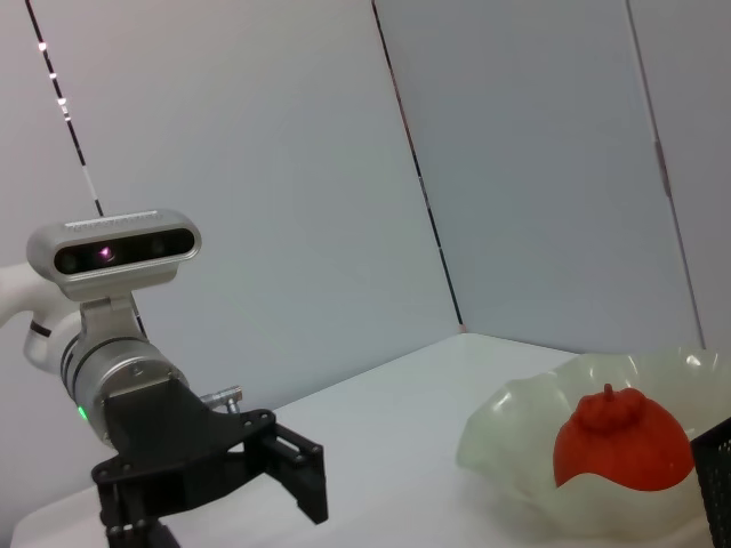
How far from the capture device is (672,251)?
608mm

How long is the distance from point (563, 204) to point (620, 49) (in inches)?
6.72

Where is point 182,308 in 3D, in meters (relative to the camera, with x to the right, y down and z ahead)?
(-0.232, 0.041, 0.844)

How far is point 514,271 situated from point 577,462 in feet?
1.304

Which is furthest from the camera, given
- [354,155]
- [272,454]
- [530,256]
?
[354,155]

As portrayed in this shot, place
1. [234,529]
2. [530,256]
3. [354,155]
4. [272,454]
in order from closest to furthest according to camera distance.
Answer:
[272,454]
[234,529]
[530,256]
[354,155]

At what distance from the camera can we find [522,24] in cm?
67.4

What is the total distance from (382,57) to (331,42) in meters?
0.070

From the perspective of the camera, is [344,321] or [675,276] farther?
[344,321]

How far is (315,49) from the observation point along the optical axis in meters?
0.881

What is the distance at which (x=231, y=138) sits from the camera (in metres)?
0.852

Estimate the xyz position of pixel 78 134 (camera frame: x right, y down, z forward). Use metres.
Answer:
(-0.335, -0.161, 0.793)

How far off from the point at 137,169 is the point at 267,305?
0.739 feet

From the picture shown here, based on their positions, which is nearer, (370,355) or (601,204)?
(601,204)

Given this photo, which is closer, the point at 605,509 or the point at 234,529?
the point at 605,509

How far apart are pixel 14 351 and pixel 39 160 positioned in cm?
21.5

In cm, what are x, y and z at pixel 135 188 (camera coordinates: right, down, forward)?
(-27.9, -10.2, 81.7)

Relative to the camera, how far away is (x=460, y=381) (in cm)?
78.3

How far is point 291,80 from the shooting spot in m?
0.873

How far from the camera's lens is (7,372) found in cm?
77.6

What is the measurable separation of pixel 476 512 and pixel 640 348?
10.90 inches

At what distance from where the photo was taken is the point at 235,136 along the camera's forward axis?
85.4cm

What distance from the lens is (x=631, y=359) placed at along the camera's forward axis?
55.9 cm
